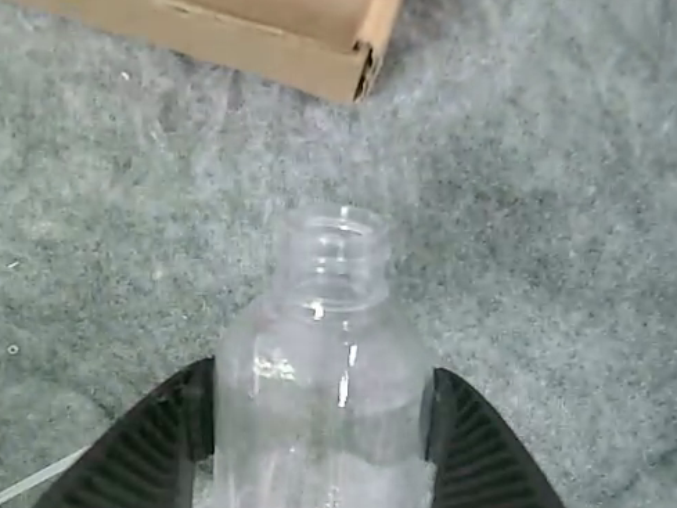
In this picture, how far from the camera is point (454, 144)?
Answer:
174 millimetres.
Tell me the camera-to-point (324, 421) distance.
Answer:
133 millimetres.
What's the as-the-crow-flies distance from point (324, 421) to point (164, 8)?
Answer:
89 millimetres.
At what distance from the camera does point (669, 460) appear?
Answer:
184 millimetres.
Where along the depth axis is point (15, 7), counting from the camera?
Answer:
169 millimetres.
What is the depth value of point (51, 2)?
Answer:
151 millimetres.
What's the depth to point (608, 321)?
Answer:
181 millimetres.
